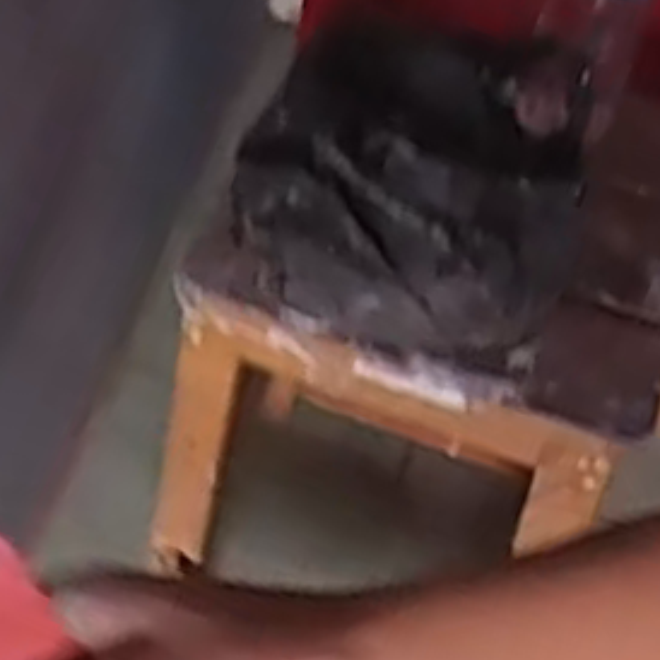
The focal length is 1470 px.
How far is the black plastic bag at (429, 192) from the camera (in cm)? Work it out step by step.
Edges: (230, 192), (582, 192)
True size: about 21.0 cm
Size in the image = 582 - 230 = 352 px
Depth = focal length * true size / size in the image = 1470 * 21.0 / 352 = 87.7 cm
